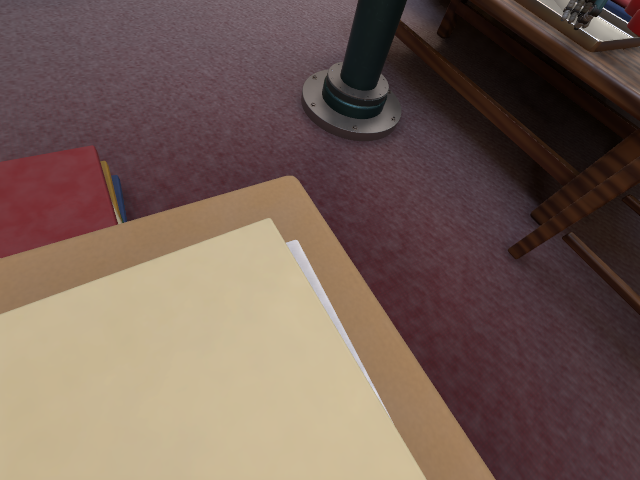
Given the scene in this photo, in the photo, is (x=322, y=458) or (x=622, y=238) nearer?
(x=322, y=458)

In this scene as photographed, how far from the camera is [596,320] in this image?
1061 mm

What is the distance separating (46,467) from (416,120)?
164.2 cm

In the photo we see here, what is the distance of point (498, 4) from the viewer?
1.069 meters

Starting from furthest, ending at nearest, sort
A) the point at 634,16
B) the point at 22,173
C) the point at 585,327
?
the point at 585,327
the point at 634,16
the point at 22,173

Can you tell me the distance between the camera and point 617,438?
85.9 centimetres

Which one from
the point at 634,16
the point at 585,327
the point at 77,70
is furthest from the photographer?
the point at 77,70

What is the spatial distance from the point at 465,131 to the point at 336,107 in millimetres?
694

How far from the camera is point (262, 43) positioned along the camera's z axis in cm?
160.9

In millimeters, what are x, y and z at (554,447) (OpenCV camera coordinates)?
(634, 561, 816)

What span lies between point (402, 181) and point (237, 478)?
3.999 ft

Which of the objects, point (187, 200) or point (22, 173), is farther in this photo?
point (187, 200)

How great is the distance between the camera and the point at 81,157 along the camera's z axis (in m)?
0.824

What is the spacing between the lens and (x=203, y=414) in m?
0.163

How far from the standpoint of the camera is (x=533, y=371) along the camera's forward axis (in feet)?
3.015

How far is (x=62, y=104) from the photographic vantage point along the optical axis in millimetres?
1133

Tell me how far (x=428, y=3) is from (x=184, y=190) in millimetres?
2500

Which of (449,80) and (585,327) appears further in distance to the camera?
(449,80)

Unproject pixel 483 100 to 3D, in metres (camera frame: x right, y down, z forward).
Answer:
(0.710, -0.606, 1.311)

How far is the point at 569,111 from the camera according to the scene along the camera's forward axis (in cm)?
184.1

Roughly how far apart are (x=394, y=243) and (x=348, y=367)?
924 millimetres

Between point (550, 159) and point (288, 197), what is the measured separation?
4.077 ft

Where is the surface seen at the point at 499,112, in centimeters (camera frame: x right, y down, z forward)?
(75.6, -53.7, 127.2)
